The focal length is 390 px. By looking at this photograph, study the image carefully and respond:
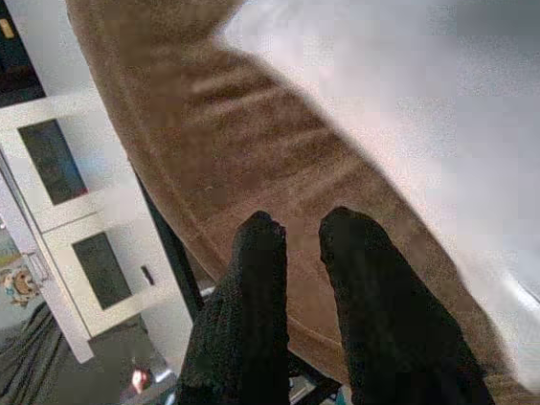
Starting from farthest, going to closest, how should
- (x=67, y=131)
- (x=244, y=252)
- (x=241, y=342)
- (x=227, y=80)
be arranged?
(x=67, y=131) > (x=227, y=80) > (x=244, y=252) > (x=241, y=342)

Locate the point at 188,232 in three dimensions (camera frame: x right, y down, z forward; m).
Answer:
(-0.087, 0.032, 0.413)

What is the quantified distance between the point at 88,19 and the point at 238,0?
0.481ft

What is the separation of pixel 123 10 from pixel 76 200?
866 mm

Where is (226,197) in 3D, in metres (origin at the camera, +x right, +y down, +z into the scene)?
(-0.044, -0.004, 0.390)

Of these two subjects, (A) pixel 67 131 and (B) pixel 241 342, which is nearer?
(B) pixel 241 342

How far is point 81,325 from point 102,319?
0.057 meters

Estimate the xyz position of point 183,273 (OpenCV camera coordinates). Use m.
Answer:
(-0.125, 0.103, 0.557)

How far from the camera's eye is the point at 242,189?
0.386 m

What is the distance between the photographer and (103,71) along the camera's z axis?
0.385 m

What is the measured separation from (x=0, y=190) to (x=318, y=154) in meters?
0.971

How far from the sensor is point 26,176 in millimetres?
1024

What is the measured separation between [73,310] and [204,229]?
2.977 feet

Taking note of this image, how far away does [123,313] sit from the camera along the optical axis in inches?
46.62

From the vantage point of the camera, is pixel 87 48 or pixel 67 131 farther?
pixel 67 131

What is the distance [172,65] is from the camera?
0.357 meters

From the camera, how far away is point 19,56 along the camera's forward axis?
1059 millimetres

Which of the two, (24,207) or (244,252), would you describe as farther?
(24,207)

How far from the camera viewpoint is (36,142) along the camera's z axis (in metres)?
1.029

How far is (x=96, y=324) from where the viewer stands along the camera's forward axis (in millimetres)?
1144

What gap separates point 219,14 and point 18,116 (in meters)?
0.903

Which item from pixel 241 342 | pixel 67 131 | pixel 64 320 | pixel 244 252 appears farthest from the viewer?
pixel 64 320

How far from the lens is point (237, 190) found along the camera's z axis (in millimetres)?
386
